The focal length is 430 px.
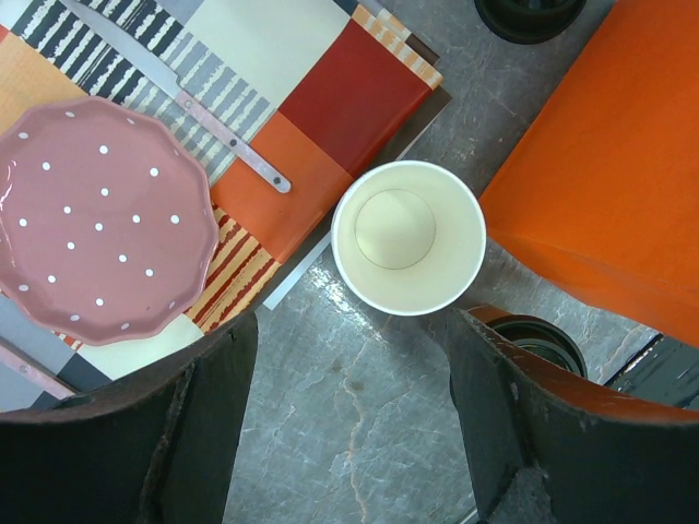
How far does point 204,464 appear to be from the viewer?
3.88 inches

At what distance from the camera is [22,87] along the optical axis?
1.123ft

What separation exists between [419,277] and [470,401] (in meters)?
0.183

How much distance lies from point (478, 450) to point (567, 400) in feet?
0.151

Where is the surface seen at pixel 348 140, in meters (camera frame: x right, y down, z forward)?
(-0.005, -0.099, 0.345)

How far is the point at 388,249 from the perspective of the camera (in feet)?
1.094

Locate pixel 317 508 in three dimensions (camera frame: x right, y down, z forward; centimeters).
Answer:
(-3.6, 22.9, 39.7)

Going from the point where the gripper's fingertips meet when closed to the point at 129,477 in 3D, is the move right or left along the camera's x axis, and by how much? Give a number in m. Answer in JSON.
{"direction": "left", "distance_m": 0.034}

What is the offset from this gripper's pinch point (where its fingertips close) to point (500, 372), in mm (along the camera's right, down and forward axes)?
(34, 6, -54)

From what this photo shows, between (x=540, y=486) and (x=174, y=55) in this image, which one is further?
(x=174, y=55)

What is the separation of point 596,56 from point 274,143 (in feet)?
0.802

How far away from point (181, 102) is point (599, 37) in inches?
12.78

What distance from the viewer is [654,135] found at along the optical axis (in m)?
0.177

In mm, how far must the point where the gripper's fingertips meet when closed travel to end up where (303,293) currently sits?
224

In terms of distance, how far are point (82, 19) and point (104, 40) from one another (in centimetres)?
2.2

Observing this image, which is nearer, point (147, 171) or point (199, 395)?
point (199, 395)

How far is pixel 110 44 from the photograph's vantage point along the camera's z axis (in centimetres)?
33.7

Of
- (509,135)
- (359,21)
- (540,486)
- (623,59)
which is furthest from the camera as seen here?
(509,135)

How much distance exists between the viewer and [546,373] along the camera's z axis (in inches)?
3.56

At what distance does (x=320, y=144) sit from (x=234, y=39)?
0.351ft

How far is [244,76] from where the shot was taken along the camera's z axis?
1.123 ft

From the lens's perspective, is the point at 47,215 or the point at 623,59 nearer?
the point at 623,59

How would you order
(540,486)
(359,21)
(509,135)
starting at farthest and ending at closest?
(509,135), (359,21), (540,486)

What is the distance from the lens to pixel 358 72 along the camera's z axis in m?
0.337

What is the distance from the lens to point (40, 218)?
1.151 feet

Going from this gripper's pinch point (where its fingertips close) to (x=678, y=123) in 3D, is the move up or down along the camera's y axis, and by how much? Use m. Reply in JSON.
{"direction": "up", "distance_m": 0.073}

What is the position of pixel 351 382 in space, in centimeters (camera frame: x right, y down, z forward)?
(-0.4, 10.6, 38.0)
